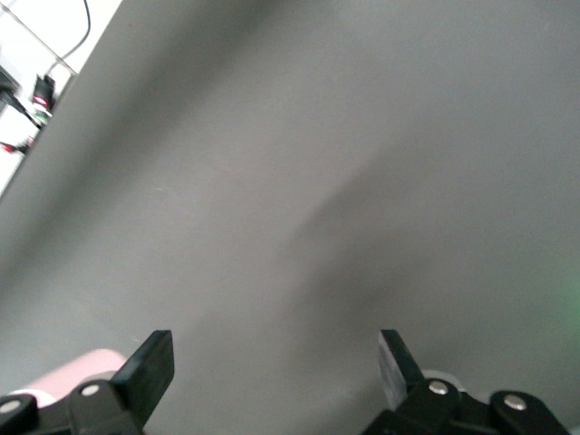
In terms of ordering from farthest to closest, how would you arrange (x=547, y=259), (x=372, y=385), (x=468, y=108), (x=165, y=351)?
(x=372, y=385) → (x=547, y=259) → (x=468, y=108) → (x=165, y=351)

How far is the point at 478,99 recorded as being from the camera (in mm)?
548

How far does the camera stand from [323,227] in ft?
2.172

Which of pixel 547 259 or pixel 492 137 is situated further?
pixel 547 259

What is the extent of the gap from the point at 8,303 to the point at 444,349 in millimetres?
1027

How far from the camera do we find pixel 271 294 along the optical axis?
2.392ft

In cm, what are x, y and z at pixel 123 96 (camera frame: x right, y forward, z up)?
(-30.7, 63.4, 22.3)

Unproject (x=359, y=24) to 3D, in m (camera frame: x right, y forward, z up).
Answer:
(0.103, 0.539, 0.300)

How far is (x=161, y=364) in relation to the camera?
0.467 ft

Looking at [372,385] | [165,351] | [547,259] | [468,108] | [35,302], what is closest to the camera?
[165,351]

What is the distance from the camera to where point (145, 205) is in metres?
0.705

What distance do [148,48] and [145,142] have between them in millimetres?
164

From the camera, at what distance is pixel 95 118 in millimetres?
657

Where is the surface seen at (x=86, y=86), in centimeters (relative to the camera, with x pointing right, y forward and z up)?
(-37.9, 63.9, 24.3)

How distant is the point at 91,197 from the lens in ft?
2.357

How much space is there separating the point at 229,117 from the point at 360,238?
324 mm

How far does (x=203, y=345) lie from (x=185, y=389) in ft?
0.511

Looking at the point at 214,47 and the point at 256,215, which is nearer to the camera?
the point at 214,47

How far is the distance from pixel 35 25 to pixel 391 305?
0.834m

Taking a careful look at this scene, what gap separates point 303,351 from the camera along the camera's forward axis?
0.766 meters

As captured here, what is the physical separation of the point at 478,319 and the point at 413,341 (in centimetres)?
13.2

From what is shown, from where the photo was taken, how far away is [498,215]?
1.977 feet
